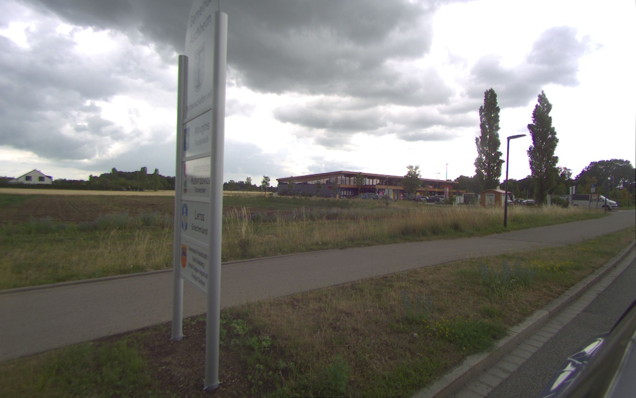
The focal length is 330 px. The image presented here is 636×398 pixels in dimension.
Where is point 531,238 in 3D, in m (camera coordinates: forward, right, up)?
(11.35, 7.50, -1.44)

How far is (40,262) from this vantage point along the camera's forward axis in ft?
23.4

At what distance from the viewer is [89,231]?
14.1 metres

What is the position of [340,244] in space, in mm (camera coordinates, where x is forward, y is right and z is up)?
(8963, 714, -1293)

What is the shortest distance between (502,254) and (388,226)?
4186 mm

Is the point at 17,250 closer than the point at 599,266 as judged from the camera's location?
No

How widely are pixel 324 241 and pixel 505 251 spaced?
178 inches

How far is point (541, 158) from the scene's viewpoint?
4423 cm

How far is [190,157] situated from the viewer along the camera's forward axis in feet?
9.88

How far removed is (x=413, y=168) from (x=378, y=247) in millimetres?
56065

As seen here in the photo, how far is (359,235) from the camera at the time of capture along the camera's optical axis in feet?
32.9

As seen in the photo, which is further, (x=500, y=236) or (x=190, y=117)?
(x=500, y=236)

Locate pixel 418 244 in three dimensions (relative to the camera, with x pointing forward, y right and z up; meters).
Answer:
(9.45, 3.00, -1.38)

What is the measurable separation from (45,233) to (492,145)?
52746 millimetres

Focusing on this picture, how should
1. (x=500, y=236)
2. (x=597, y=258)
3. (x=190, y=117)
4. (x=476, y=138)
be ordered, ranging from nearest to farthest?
(x=190, y=117) < (x=597, y=258) < (x=500, y=236) < (x=476, y=138)

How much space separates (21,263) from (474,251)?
33.7 feet

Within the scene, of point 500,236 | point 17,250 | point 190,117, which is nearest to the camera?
point 190,117

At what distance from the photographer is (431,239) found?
427 inches

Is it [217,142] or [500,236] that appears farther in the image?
[500,236]

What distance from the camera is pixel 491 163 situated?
50.2 meters

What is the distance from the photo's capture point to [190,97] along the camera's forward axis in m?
3.03

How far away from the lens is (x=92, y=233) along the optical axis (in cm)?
1271

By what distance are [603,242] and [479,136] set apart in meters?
45.2
